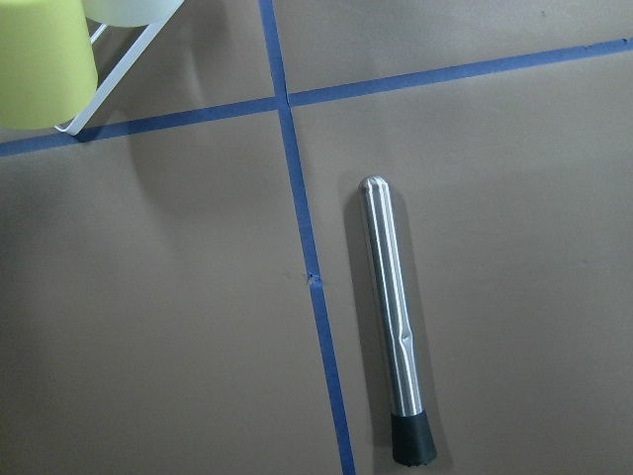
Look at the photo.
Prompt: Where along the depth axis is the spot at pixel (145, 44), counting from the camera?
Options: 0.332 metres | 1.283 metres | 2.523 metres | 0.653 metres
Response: 0.332 metres

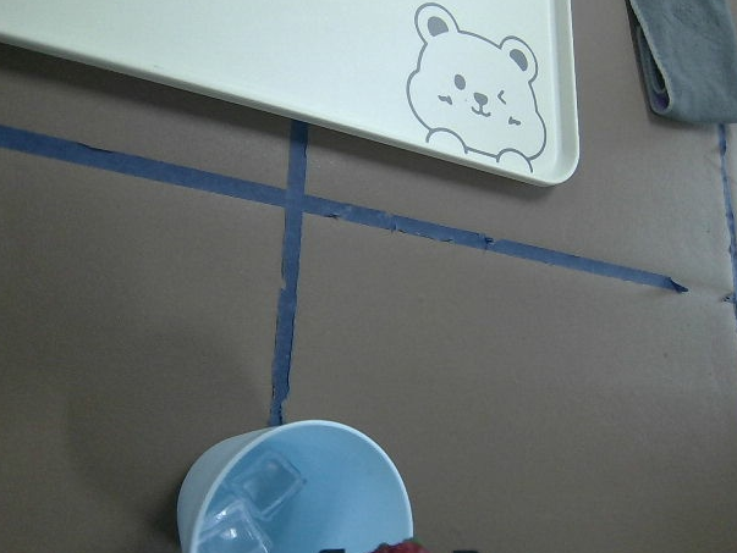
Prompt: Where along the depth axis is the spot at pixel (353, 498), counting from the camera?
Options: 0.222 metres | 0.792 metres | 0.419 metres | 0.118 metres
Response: 0.222 metres

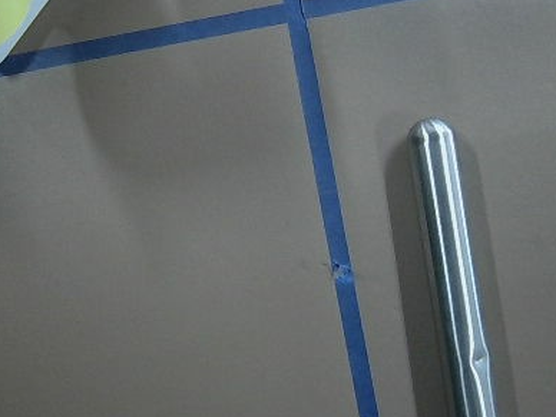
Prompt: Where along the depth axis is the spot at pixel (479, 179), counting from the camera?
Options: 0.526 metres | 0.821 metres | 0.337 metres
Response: 0.337 metres

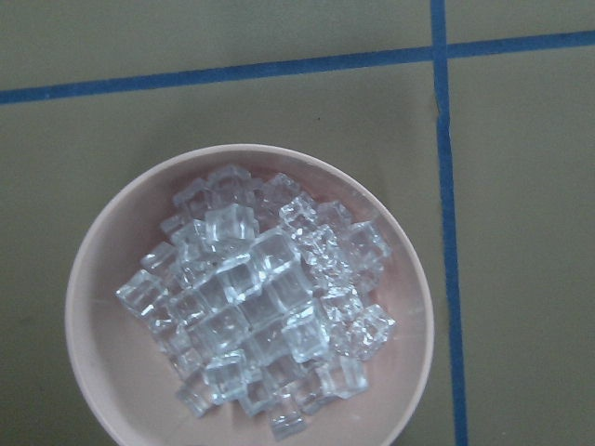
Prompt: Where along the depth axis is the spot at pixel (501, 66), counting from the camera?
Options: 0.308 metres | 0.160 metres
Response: 0.308 metres

